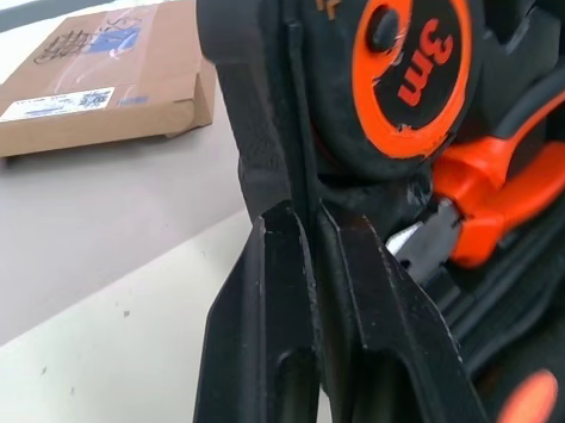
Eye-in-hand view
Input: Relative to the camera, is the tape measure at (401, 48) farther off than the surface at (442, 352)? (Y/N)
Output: Y.
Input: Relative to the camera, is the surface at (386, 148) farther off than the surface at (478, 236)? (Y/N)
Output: N.
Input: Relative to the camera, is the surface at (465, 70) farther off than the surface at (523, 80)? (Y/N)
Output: N.
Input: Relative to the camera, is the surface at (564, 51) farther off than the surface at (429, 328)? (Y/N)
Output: Y.
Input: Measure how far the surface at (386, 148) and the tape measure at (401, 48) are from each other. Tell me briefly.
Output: Roughly 2.1 centimeters.
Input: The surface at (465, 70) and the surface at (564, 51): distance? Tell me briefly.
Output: roughly 6.4 centimeters
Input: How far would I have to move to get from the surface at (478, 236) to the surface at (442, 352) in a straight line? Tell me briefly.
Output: Estimated: 8.7 centimeters.
